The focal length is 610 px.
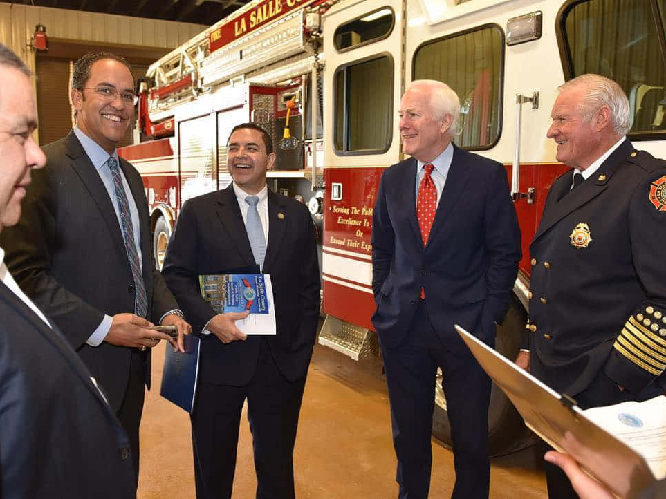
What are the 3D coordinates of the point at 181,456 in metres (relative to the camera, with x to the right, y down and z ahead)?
(-0.88, 1.20, 3.49)

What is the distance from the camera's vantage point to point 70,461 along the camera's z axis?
100 centimetres

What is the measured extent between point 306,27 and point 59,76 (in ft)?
34.2

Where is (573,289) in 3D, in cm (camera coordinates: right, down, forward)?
(79, 13, 201)

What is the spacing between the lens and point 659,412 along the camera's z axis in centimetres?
124

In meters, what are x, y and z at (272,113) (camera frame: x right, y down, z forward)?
(-0.52, -1.17, 5.20)

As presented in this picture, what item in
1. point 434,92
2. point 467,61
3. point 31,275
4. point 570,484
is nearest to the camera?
point 31,275

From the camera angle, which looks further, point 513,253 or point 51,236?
point 513,253

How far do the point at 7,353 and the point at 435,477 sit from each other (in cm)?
280

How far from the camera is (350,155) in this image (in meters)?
4.05

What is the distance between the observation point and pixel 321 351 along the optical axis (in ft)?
18.6

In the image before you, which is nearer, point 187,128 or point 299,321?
point 299,321

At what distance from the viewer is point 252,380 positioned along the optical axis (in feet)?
8.01

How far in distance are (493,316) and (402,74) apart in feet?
5.67

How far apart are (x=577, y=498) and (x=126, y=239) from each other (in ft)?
5.91

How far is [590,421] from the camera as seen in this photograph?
0.96m

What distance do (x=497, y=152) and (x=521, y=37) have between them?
1.82 feet

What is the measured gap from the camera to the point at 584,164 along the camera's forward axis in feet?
6.90

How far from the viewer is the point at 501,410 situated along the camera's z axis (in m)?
3.25

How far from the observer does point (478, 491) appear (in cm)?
251

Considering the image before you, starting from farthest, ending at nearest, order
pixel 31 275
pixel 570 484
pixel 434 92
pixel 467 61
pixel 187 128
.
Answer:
pixel 187 128
pixel 467 61
pixel 434 92
pixel 570 484
pixel 31 275

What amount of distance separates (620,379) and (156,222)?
7.27 m

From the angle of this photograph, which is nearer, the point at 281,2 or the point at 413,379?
the point at 413,379
